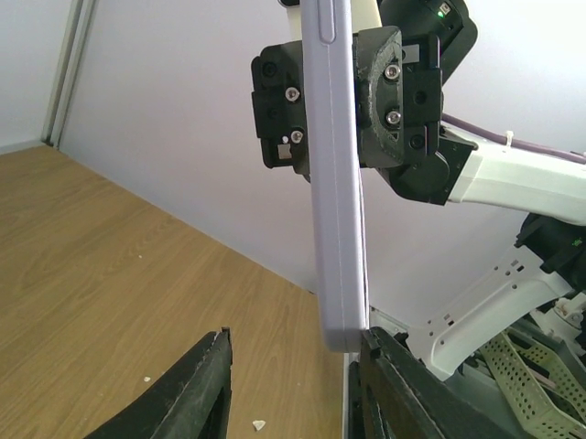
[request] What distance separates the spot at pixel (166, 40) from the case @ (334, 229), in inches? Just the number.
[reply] 28.3
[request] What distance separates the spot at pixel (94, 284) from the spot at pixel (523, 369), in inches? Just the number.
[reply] 34.0
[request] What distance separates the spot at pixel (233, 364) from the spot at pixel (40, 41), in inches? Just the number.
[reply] 25.4
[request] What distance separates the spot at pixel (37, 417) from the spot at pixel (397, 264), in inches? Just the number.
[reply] 25.6
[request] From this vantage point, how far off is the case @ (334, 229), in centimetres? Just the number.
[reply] 8.6
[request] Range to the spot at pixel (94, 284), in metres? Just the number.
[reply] 0.499
